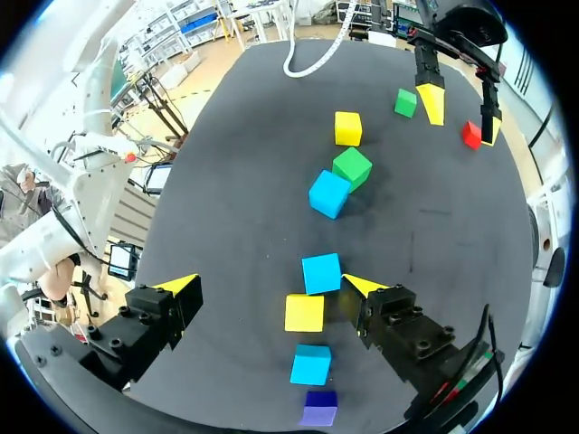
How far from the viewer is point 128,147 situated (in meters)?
0.337

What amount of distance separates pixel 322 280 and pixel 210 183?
0.178 metres

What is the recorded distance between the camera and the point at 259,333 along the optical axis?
15.9 cm

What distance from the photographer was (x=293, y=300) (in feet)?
0.454

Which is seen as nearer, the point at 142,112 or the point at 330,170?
the point at 330,170

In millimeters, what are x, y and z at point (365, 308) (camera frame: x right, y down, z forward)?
(39, 44, 70)

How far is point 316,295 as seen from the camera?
146 millimetres

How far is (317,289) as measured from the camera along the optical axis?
13.8 centimetres

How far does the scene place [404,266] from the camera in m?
0.153

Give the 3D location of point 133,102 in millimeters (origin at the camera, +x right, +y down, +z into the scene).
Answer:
(-2656, -1996, 2362)

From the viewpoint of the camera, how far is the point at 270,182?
21.7 centimetres

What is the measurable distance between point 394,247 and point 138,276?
0.322m

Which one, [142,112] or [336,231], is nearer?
[336,231]

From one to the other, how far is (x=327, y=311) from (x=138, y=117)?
309.1 cm

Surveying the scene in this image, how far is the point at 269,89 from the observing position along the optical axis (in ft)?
0.951

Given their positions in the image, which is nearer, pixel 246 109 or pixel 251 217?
pixel 251 217

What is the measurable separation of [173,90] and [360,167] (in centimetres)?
293.2

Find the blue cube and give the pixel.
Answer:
(320, 273)
